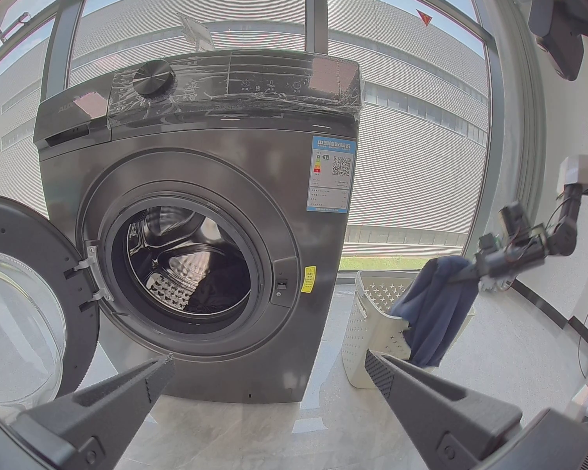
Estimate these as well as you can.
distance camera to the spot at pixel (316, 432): 427mm
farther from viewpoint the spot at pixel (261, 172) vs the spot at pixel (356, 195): The spot at pixel (356, 195)
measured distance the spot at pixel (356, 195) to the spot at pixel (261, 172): 975mm
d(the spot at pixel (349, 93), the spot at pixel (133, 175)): 342mm
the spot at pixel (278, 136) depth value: 266mm
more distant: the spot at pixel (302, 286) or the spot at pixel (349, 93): The spot at pixel (302, 286)
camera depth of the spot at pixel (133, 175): 254mm
